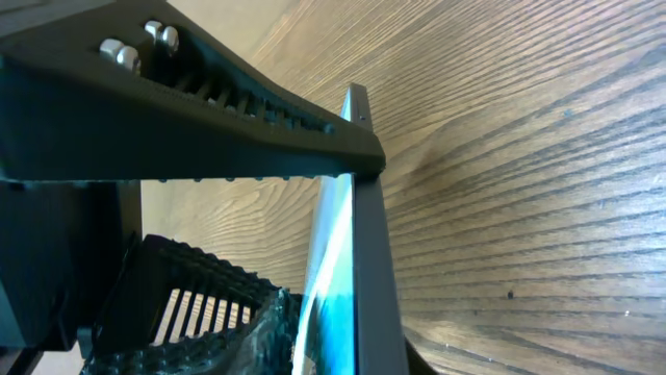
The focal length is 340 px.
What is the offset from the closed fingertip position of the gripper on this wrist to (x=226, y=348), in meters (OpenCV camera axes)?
(-0.035, 0.020, 0.019)

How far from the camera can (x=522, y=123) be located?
175 millimetres

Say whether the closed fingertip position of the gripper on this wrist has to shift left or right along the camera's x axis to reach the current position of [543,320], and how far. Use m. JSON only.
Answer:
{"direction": "right", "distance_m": 0.096}

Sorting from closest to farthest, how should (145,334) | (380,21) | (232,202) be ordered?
(145,334), (380,21), (232,202)

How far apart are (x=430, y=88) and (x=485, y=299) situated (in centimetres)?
13.8

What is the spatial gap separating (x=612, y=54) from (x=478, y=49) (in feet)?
0.232

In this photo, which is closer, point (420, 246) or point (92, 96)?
point (92, 96)

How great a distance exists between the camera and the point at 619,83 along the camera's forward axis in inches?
5.72

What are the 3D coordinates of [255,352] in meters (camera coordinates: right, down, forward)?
(-0.014, 0.030, 0.061)

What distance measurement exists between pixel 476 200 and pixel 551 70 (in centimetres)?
7.5

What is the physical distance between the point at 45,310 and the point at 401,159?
20.4 cm

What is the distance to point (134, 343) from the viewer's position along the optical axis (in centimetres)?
11.0

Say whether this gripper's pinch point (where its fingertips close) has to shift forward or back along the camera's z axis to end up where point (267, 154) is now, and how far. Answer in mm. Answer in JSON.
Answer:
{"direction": "back", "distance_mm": 25}

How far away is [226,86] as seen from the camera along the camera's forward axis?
90 millimetres

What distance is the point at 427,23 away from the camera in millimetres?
244

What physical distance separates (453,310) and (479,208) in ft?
0.191

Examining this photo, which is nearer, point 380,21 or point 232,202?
point 380,21

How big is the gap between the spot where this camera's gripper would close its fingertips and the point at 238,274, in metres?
0.059

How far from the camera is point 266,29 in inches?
19.67

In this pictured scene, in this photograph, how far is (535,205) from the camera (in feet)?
0.534

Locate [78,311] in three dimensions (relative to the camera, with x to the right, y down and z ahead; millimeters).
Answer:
(-78, 39, 104)

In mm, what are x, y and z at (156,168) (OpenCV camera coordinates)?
(-31, -3, 60)

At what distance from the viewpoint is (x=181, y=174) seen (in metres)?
0.064

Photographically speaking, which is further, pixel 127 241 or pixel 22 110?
pixel 127 241

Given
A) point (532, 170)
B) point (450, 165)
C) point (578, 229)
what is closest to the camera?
point (578, 229)

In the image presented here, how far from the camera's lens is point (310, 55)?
0.377 metres

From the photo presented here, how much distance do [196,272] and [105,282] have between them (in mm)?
31
